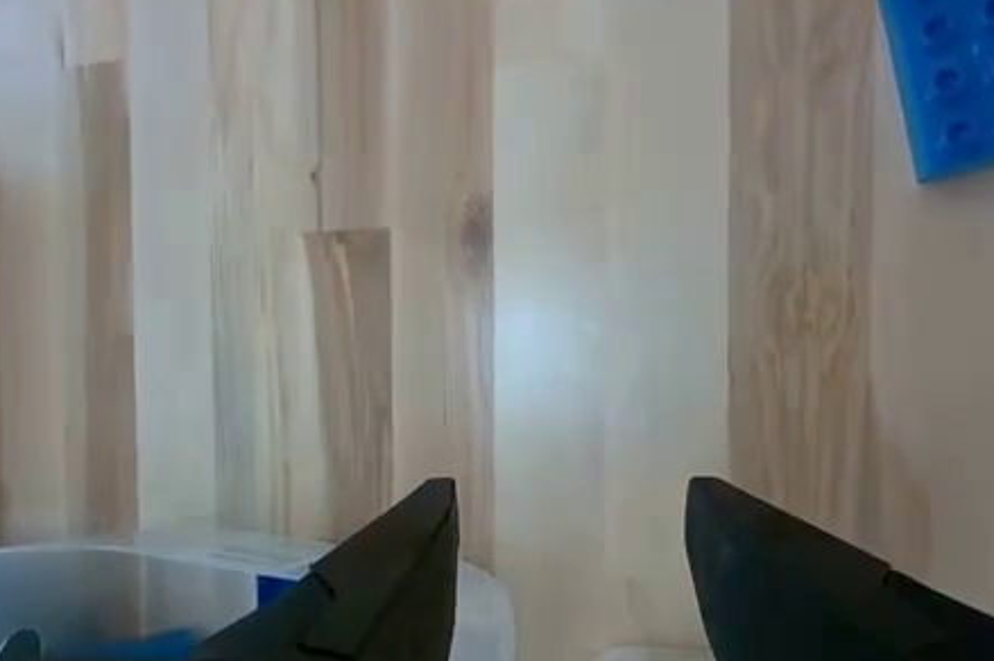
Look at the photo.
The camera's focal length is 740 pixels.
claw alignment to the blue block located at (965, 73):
5.1in right, 2.7in up
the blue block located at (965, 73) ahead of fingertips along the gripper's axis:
5.6in
